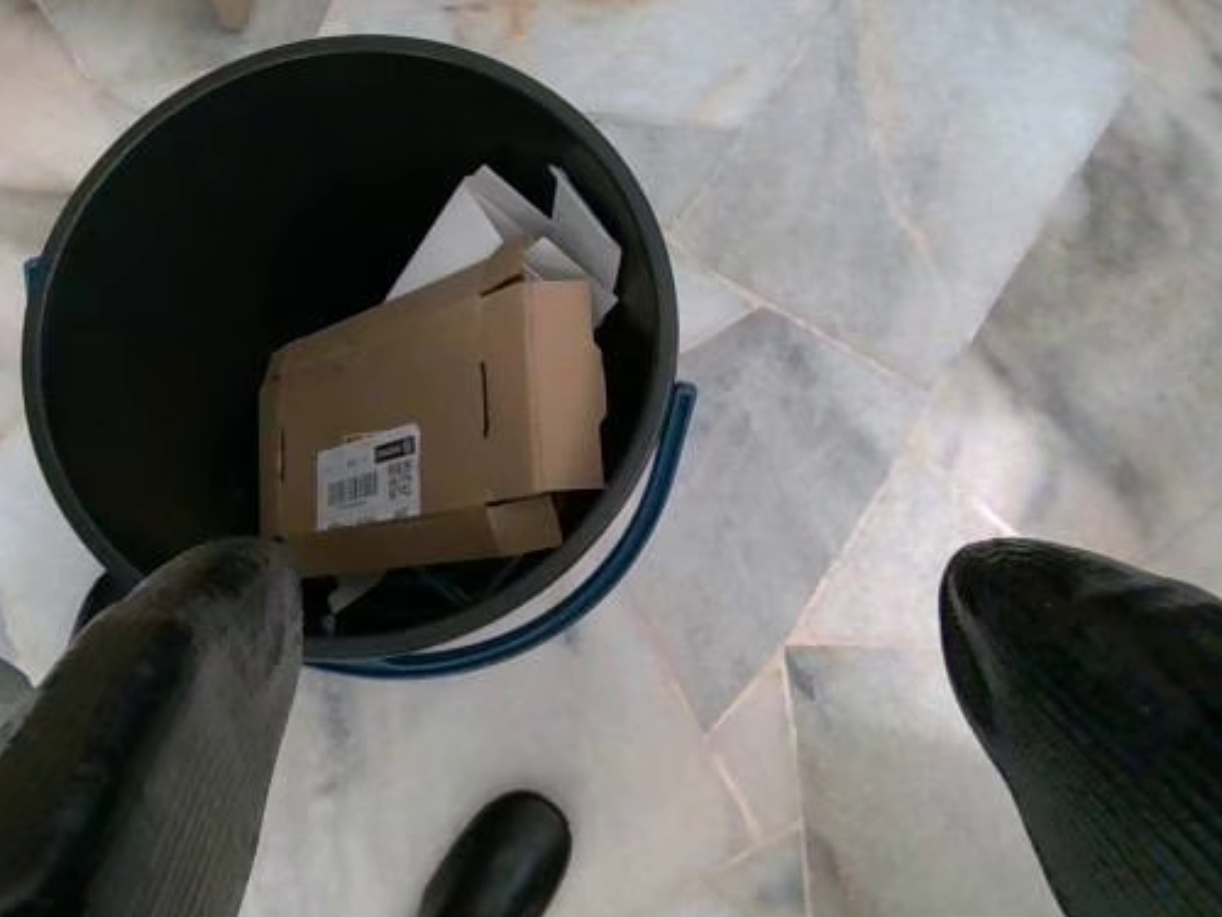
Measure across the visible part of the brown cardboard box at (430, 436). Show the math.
Actual size ≈ 14.4 cm
Edges: (413, 294), (446, 561)
Size in the image = √((446 − 413)² + (561 − 294)²) = 269 px
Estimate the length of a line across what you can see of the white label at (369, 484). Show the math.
Actual size ≈ 4.9 cm
Edges: (369, 436), (369, 522)
Size in the image = 522 − 436 = 86 px
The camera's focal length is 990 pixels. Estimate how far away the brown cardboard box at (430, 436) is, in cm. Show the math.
Distance = focal length × actual size ÷ size in the image = 990 × 14.4 ÷ 269 = 53.0 cm
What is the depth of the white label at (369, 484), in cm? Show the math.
Distance = focal length × actual size ÷ size in the image = 990 × 4.9 ÷ 86 = 56.4 cm
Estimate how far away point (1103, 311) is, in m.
0.697
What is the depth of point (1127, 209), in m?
0.710
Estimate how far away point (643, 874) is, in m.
0.646
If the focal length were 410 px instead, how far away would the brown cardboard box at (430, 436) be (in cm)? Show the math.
Distance = focal length × actual size ÷ size in the image = 410 × 14.4 ÷ 269 = 21.9 cm
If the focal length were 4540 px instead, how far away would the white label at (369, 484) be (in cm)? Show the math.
Distance = focal length × actual size ÷ size in the image = 4540 × 4.9 ÷ 86 = 258.7 cm
